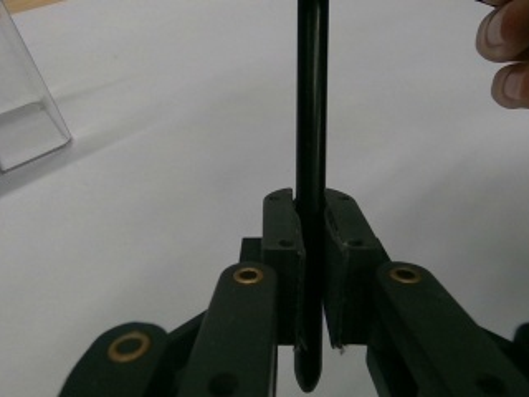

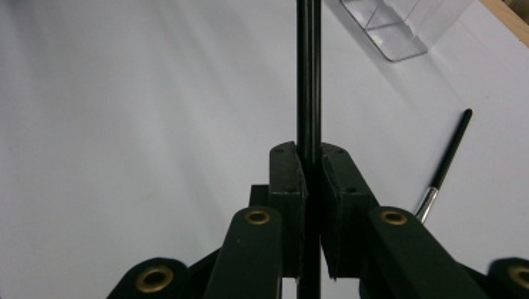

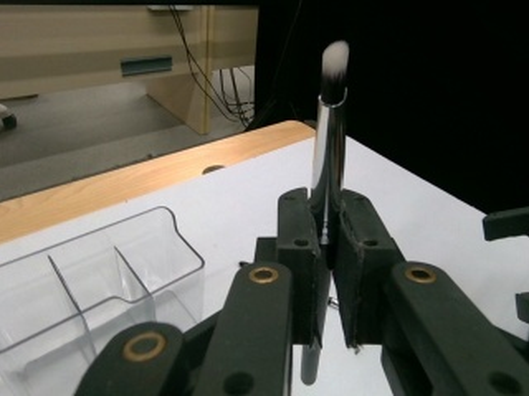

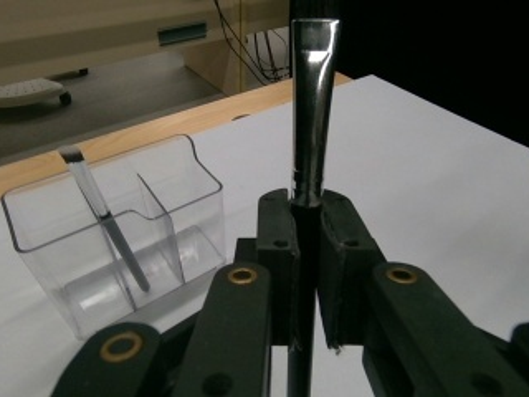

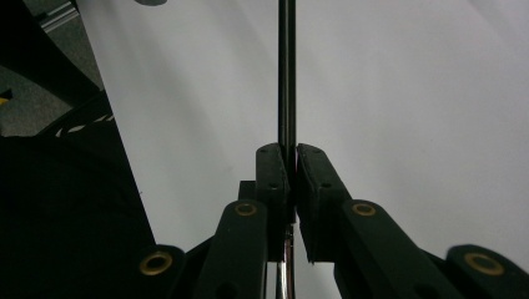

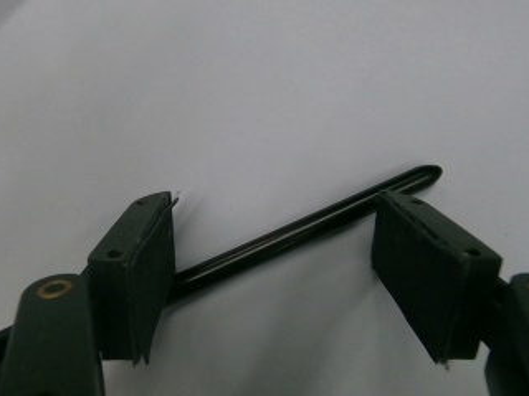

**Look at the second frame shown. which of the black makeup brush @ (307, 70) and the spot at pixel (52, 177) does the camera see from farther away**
the spot at pixel (52, 177)

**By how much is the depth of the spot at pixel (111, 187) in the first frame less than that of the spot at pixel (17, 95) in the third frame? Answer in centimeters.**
103.7 cm

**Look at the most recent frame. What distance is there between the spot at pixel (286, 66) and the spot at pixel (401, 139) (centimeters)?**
4.5 cm

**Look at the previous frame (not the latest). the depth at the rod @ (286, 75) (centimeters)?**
9.2 cm

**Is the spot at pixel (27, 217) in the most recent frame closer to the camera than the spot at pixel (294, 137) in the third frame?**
yep

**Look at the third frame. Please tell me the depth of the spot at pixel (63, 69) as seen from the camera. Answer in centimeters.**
129.3 cm

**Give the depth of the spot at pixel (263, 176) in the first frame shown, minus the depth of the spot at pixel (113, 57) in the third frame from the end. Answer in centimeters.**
-114.3 cm

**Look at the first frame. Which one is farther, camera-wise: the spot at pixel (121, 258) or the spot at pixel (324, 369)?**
the spot at pixel (121, 258)

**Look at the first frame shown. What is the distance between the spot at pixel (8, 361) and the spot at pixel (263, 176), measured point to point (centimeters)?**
14.8 cm

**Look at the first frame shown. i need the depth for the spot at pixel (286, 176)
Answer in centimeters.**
21.5 cm

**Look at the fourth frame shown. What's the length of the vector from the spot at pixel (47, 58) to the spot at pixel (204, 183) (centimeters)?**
126.4 cm

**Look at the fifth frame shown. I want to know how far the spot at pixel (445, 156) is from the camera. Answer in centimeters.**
17.9 cm

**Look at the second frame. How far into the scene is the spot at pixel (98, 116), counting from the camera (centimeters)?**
19.8 cm

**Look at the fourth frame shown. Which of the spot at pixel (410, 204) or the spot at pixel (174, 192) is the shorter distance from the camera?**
the spot at pixel (174, 192)

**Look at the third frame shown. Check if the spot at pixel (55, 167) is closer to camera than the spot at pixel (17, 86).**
nope

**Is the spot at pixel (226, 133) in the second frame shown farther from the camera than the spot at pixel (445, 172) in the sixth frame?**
yep

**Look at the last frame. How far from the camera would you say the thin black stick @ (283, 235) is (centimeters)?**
10.7 cm

